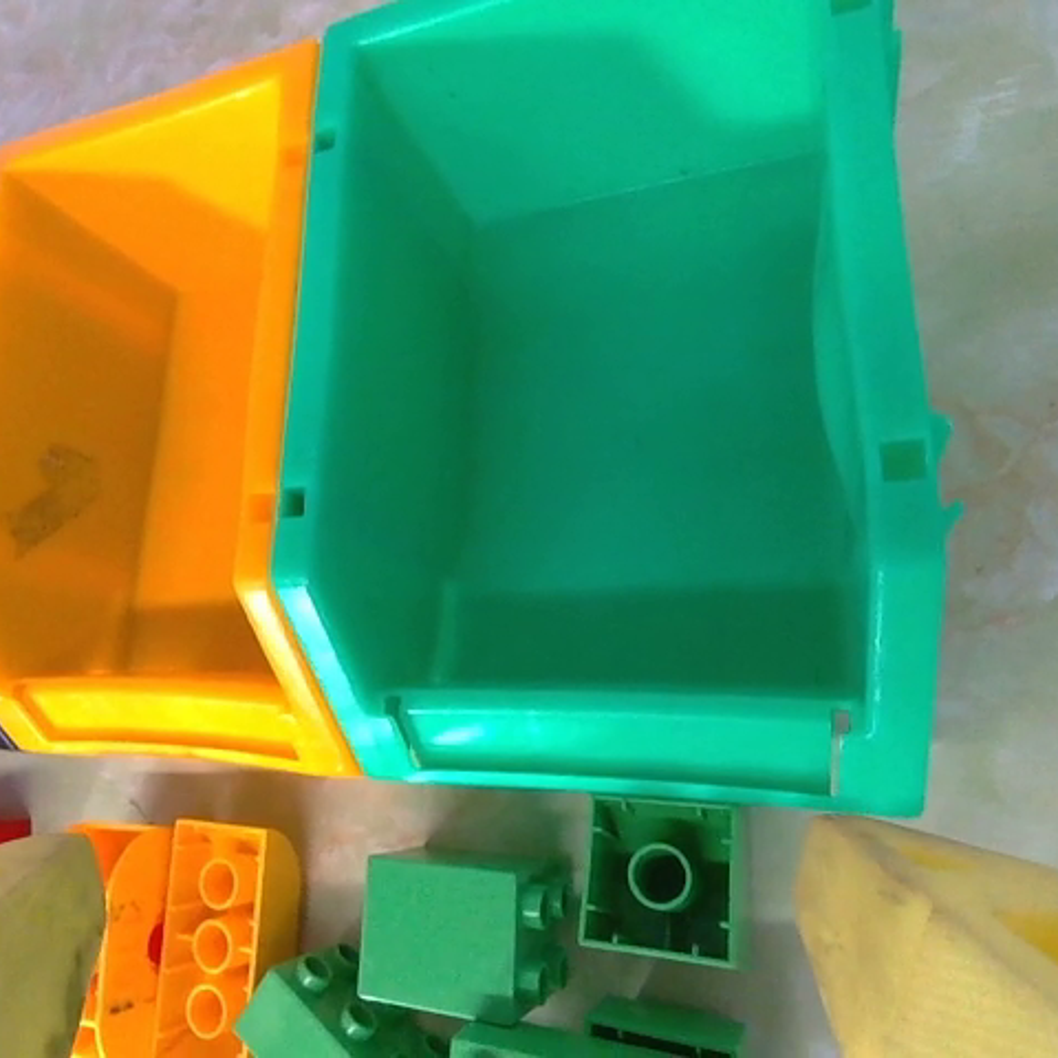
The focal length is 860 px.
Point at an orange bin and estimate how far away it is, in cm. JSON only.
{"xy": [84, 552], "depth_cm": 28.1}
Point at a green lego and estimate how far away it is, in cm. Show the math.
Pixel: (457, 924)
Endpoints: (364, 926), (561, 946)
Span in the image = sqrt((561 - 364)^2 + (946 - 926)^2) = 198 px
True span ≈ 4.8 cm
Distance from the camera = focal length * true span / span in the image = 860 * 4.8 / 198 = 20.8 cm
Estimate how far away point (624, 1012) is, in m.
0.186
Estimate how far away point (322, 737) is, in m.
0.210
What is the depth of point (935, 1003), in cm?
6.9
